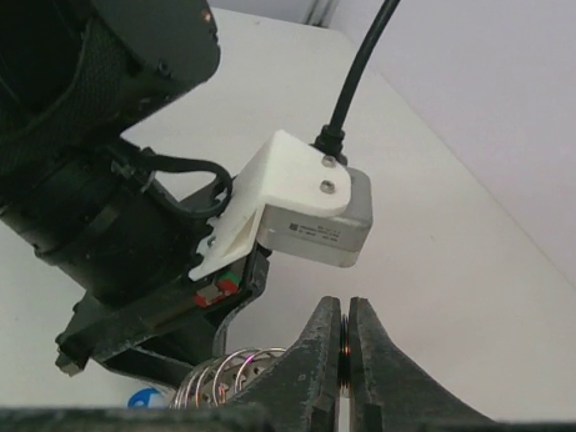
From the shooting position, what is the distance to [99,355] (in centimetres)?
25.0

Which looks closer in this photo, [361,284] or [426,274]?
[361,284]

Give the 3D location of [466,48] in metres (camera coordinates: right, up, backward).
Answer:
(0.244, 0.229, -0.719)

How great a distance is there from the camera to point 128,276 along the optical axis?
23.2 centimetres

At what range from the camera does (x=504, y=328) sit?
1.667 ft

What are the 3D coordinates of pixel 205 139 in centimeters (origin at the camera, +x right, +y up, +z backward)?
(-7.8, 7.4, -54.3)

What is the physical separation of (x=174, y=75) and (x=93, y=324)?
0.119m

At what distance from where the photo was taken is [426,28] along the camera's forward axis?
771 millimetres

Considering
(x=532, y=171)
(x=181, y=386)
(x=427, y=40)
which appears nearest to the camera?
(x=181, y=386)

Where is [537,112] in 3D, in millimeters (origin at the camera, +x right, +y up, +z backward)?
(311, 129, -644)

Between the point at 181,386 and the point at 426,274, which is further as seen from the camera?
the point at 426,274

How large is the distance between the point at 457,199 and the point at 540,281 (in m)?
0.142

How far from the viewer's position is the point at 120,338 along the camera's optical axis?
0.802 ft

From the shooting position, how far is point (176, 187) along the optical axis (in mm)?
475

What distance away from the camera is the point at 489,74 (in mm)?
696

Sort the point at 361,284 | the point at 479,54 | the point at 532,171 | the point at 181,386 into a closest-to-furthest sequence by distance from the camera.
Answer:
the point at 181,386 → the point at 361,284 → the point at 532,171 → the point at 479,54

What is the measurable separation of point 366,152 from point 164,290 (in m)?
0.463

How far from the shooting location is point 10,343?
32.4 centimetres

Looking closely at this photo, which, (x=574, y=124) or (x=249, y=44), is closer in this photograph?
(x=574, y=124)

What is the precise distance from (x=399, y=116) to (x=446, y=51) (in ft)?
0.365

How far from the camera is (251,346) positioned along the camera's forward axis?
1.264 feet

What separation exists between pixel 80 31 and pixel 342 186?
100 mm

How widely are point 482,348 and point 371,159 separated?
0.268 metres
